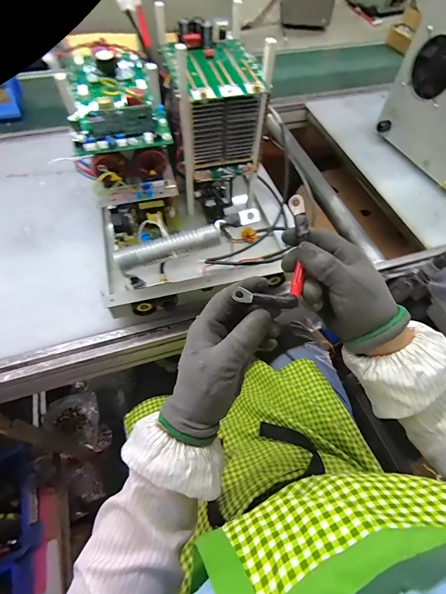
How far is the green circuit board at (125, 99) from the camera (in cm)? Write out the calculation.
Edges: (102, 43), (102, 153)
Real size ≈ 15.7 cm
Apparent size = 153 - 43 = 110 px
Focal length ≈ 310 px
Depth = focal length · real size / apparent size = 310 · 15.7 / 110 = 44.2 cm
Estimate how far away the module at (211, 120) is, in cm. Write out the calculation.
Edges: (239, 0), (190, 214)
Real size ≈ 38.4 cm
Apparent size = √((239 - 190)² + (214 - 0)²) = 220 px
Depth = focal length · real size / apparent size = 310 · 38.4 / 220 = 54.1 cm
